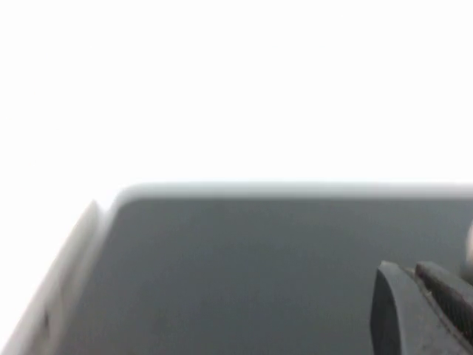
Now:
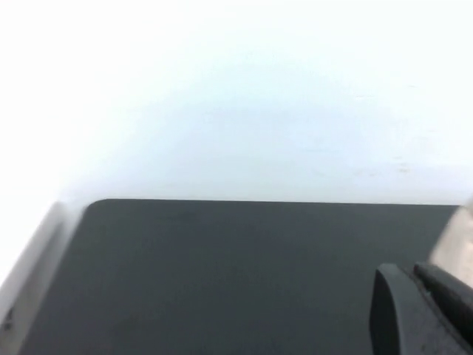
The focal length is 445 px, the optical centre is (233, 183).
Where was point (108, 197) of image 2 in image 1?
[139, 196]
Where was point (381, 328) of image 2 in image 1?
on the gripper
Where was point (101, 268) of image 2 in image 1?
[137, 260]
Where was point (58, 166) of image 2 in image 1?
[93, 165]
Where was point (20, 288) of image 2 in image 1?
[60, 281]
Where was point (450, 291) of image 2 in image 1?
on the gripper
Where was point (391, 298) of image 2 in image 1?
on the gripper
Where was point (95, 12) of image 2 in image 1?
out of view
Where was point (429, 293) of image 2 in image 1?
on the gripper
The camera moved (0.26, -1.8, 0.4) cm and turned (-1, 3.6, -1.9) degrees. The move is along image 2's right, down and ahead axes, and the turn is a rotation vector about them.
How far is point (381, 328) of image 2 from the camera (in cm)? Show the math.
Match in image 1: it moves with the camera, so can't triangulate
Depth ≈ 10.4 cm
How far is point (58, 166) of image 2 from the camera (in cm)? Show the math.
Match in image 1: (93, 165)
Lens distortion: small
Corrected for the turn = (93, 165) rotated by (1, -3.6, 1.9) degrees = (62, 152)
Parallax in y = 152 - 166 = -14 px
Pixels from centre = 152 - 183 = -31 px
Depth = (focal length · move down - pixels from centre · move ahead) / parallax = (445 · (-1.8) - (-31) · 0.4) / (-14) = (-801 - (-12.4)) / (-14) = -788.6 / (-14) = 56.3 cm
